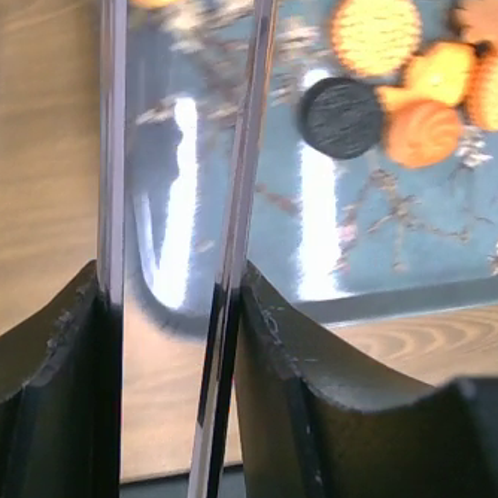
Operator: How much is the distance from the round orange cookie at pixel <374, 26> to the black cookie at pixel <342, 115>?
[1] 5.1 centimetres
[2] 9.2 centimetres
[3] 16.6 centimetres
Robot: 1
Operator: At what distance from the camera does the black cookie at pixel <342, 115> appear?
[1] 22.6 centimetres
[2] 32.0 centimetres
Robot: 2
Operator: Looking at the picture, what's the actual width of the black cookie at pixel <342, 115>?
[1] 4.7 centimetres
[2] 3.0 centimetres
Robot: 1
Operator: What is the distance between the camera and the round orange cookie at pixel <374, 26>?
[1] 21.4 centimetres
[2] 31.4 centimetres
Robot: 2
